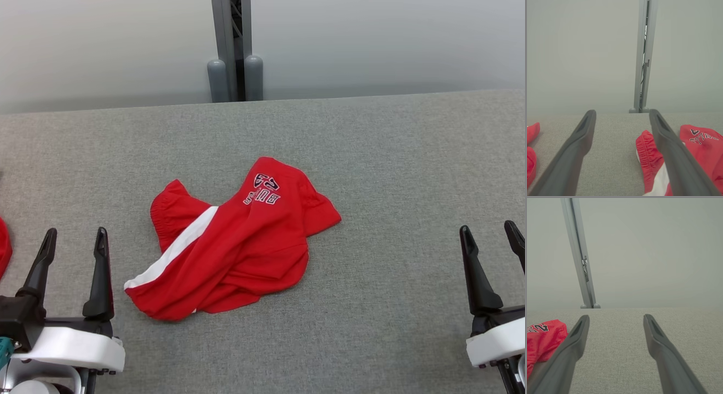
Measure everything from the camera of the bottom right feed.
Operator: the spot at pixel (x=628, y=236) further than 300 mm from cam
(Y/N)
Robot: Y
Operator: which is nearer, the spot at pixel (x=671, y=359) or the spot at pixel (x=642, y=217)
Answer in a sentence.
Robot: The spot at pixel (x=671, y=359) is nearer the lens.
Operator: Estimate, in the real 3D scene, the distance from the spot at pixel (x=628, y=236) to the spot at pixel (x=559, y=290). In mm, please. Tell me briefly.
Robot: About 460 mm apart.
